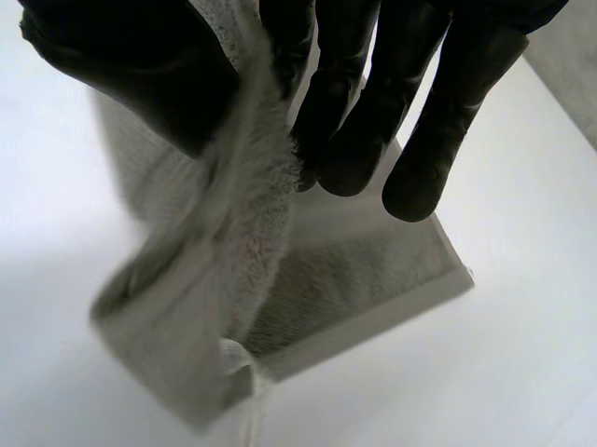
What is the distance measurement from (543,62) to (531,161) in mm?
217

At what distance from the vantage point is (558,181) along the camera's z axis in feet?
1.612

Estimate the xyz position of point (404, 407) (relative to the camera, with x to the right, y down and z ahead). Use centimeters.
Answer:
(8.6, 14.8, 28.8)

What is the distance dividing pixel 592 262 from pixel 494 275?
167 mm

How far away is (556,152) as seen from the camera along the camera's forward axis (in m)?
0.519

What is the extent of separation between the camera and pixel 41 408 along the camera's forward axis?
0.729 ft

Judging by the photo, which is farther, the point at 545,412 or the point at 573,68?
the point at 573,68

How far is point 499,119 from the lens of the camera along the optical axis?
1.652 feet

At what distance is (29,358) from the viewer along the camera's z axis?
0.751 ft

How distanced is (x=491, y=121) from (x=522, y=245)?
0.593ft

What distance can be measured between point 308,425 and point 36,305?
0.202m

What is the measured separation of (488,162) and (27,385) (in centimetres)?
49.8

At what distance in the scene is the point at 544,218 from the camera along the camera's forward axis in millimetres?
448

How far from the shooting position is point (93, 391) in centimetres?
23.1

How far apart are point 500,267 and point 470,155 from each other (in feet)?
0.473

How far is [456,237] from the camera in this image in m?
0.387

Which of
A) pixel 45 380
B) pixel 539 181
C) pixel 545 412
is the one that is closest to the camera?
pixel 45 380

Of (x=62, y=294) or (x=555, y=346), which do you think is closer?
(x=62, y=294)

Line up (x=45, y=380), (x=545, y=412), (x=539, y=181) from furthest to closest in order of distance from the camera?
(x=539, y=181) → (x=545, y=412) → (x=45, y=380)

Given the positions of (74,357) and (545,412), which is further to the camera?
(545,412)

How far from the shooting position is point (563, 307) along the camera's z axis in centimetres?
39.1

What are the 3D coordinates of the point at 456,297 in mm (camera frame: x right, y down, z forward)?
(154, 74, 349)

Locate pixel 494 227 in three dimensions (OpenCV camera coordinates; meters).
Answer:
(0.225, 0.008, 0.412)
